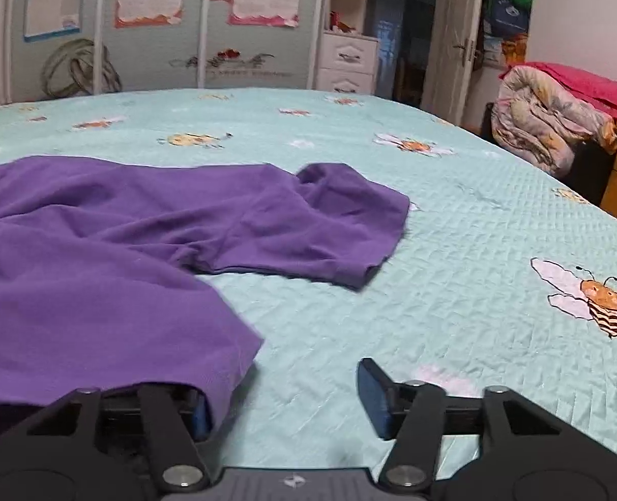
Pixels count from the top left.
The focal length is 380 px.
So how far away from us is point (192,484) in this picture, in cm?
~5.2 cm
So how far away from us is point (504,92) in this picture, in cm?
~145.7 cm
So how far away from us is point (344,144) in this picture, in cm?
~73.1 cm
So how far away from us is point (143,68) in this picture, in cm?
~200.0 cm
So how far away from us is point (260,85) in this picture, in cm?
~221.3 cm
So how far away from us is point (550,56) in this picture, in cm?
~181.4 cm
